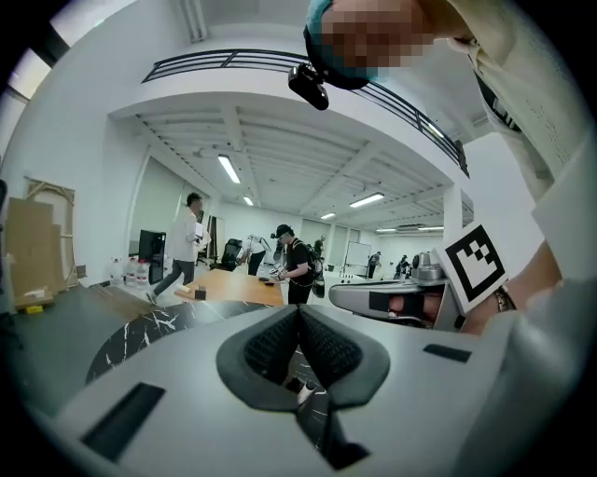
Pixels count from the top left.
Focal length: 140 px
- Depth estimate for the spot at (348, 340), please.
- 0.059m.
- Depth estimate for the spot at (201, 119), please.
- 1.732m.
- Depth estimate for the spot at (340, 340), please.
- 0.064m.
